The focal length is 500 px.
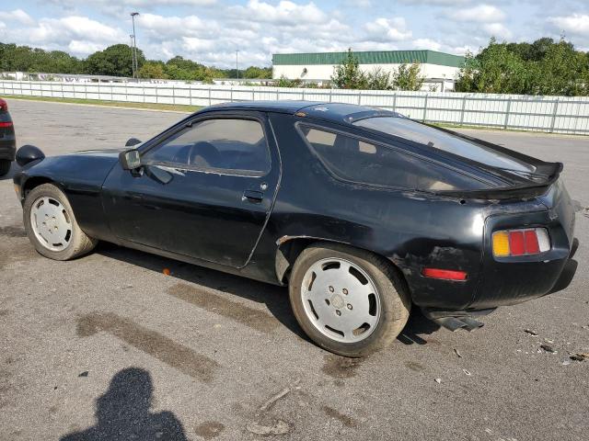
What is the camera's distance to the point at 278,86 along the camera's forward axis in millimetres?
37188

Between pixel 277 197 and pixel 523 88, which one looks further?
pixel 523 88

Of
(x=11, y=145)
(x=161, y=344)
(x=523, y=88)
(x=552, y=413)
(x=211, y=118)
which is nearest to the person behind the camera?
(x=552, y=413)

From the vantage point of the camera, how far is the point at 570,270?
3.02 m

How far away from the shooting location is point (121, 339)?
10.6ft

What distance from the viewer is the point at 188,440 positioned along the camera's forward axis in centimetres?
234

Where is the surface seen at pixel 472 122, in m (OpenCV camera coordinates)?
(9.62, -5.29, 26.75)

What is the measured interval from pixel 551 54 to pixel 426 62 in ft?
94.6

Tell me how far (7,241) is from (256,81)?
57.7m

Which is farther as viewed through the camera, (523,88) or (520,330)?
(523,88)

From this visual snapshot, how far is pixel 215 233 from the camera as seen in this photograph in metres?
3.49

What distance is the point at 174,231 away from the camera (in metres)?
3.73

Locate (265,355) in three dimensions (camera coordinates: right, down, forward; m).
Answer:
(-0.18, 0.84, 3.10)

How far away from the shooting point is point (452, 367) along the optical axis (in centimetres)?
302

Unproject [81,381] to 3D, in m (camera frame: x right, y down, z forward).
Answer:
(-1.19, 0.90, 2.77)

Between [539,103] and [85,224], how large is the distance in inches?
1022

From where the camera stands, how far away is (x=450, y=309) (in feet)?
9.23

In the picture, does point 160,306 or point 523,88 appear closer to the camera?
point 160,306

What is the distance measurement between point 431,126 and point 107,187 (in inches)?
106

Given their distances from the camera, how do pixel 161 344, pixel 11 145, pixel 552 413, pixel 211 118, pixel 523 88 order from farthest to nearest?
pixel 523 88
pixel 11 145
pixel 211 118
pixel 161 344
pixel 552 413

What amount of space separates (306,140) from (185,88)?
113 feet

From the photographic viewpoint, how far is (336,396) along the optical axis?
2.70m

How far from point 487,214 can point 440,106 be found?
26238mm
